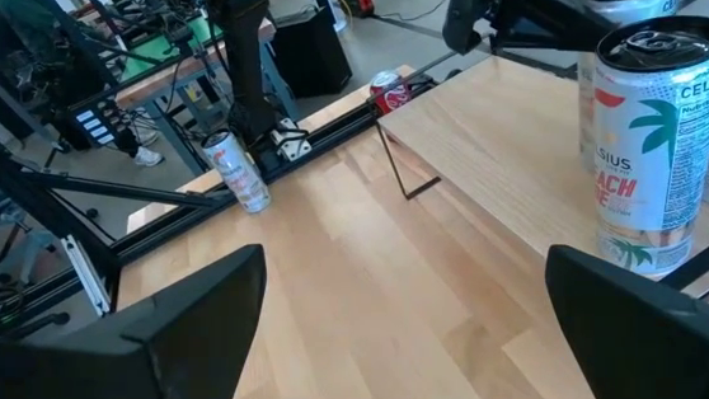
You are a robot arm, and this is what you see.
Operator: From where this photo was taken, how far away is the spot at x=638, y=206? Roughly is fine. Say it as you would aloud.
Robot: two hundred thirty-four millimetres
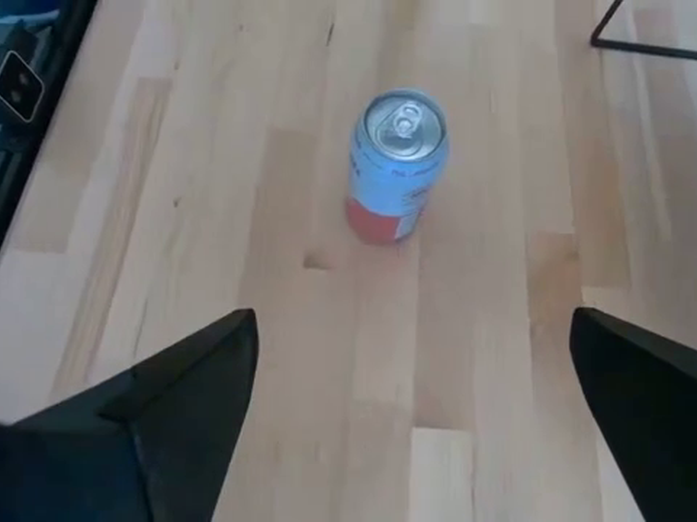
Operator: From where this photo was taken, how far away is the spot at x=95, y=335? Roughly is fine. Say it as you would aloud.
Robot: three hundred fifty-nine millimetres
